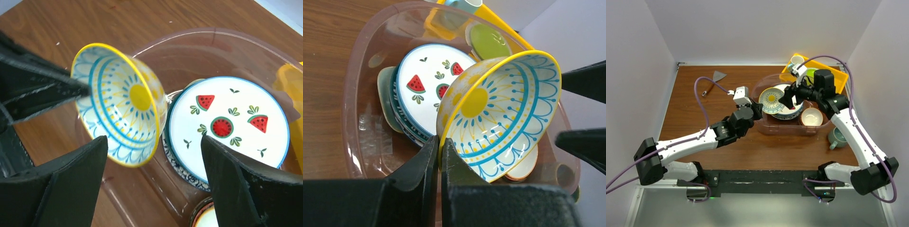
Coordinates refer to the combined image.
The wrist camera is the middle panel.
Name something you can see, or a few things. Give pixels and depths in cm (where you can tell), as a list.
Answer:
- yellow-rimmed bowl (501,114): 20.7 cm
- clear bin (354,88)

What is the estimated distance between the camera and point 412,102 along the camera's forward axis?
340 millimetres

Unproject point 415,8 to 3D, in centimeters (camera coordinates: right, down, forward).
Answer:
(-5.8, -15.7, 30.1)

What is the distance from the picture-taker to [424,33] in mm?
371

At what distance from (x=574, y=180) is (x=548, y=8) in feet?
2.084

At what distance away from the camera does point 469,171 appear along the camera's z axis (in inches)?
3.46

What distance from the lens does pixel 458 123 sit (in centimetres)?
19.0

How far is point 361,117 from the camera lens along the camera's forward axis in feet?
1.149

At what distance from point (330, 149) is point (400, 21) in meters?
0.222

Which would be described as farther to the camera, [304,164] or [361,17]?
[361,17]

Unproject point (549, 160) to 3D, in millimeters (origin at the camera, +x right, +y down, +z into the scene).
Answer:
(199, 99, 429)

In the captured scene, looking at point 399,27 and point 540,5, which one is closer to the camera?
point 399,27

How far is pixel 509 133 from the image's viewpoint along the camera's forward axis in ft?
0.678

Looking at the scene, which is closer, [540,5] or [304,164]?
[304,164]

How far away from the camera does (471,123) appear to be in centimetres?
20.1

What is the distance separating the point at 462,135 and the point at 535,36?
0.716 metres

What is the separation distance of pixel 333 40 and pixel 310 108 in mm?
142

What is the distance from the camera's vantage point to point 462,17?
365mm
